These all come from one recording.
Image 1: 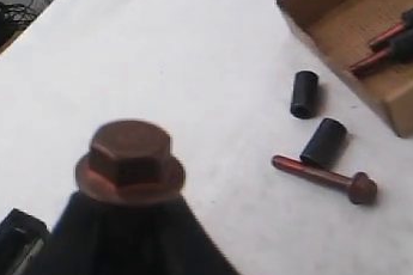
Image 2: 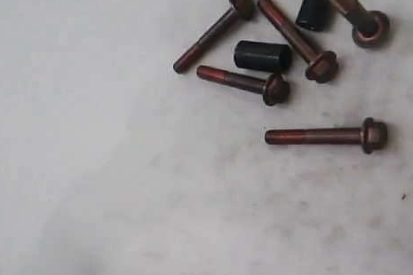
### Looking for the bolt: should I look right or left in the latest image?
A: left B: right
B

